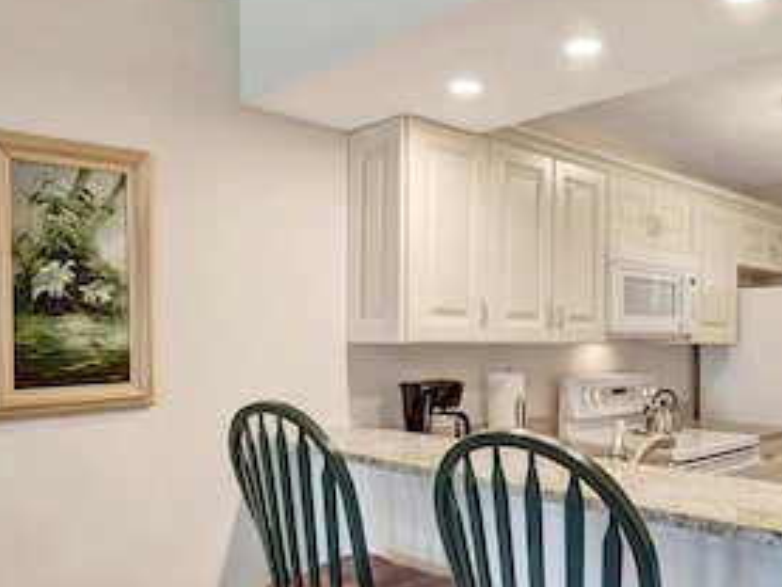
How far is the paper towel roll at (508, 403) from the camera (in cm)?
321.5
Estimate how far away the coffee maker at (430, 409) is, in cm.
287.7
